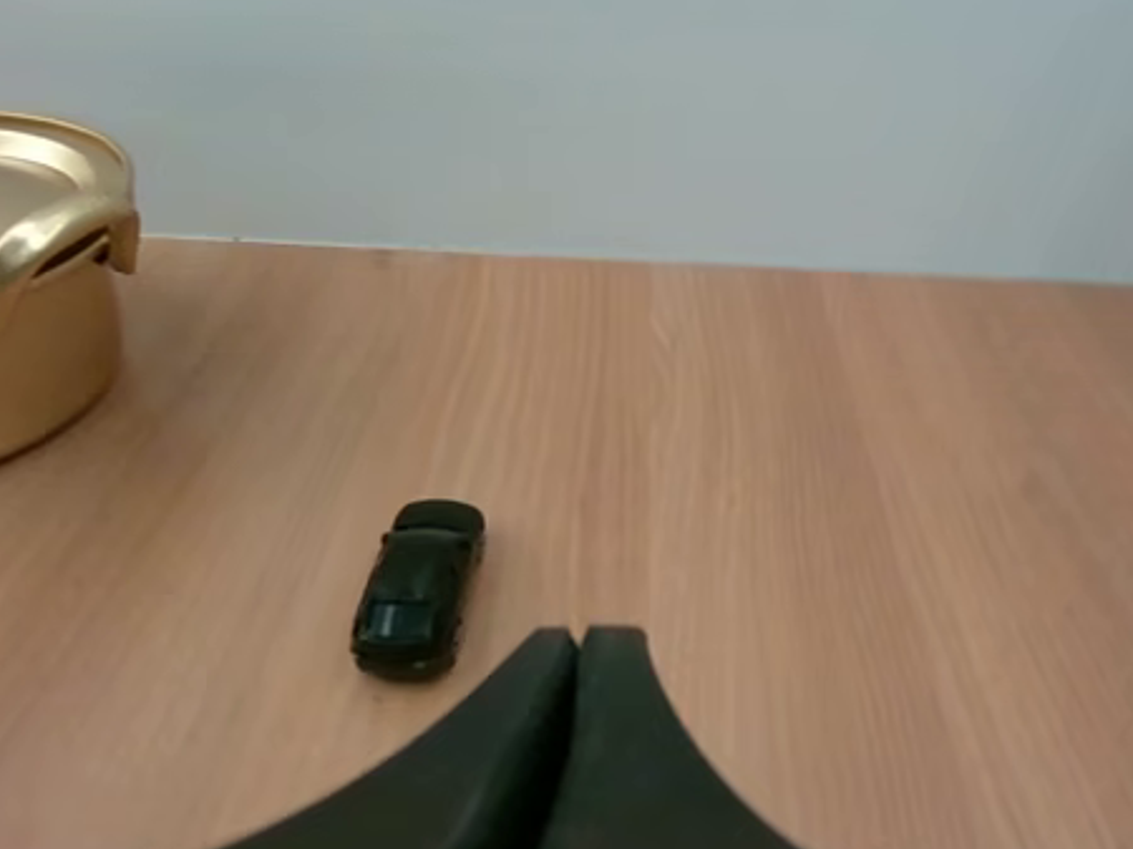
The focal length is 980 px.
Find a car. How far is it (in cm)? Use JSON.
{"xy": [416, 590], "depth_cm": 26.6}
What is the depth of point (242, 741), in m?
0.247
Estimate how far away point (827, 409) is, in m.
0.388
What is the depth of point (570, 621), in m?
0.288
